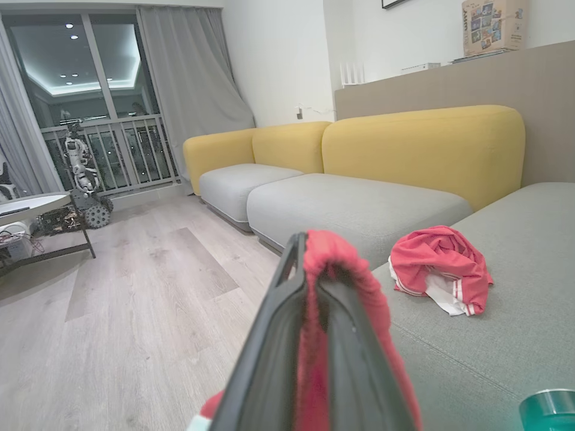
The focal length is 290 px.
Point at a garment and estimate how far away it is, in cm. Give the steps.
Position in the image: (441, 266)
Edge pixels: (430, 297), (459, 232)
Size in pixels = √((459 − 430)² + (297 − 232)²) = 71 px
Actual size ≈ 13.6 cm
Depth = focal length × actual size / size in pixels = 290 × 13.6 / 71 = 55.5 cm
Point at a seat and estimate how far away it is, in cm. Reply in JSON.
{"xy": [566, 288], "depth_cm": 52.3}
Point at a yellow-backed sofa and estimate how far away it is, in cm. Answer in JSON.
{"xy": [416, 144], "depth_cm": 139.1}
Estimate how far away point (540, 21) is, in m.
1.277
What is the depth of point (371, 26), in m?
2.242
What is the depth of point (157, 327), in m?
1.154
